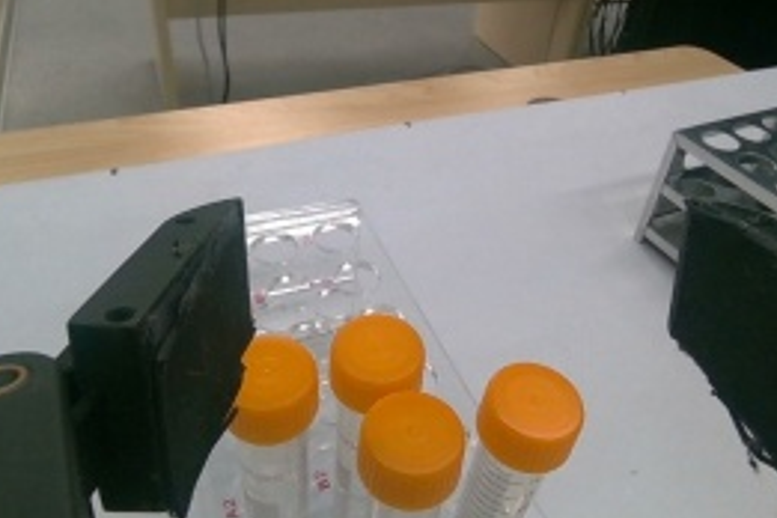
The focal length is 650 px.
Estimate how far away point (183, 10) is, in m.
1.487
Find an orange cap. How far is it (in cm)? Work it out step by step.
Pixel: (412, 448)
Edges: (410, 391), (410, 510)
Span in the image = 510 − 391 = 119 px
Real span ≈ 2.2 cm
Depth = focal length × real span ÷ span in the image = 650 × 2.2 ÷ 119 = 12.0 cm
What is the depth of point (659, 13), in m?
1.414
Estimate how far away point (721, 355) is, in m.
0.090
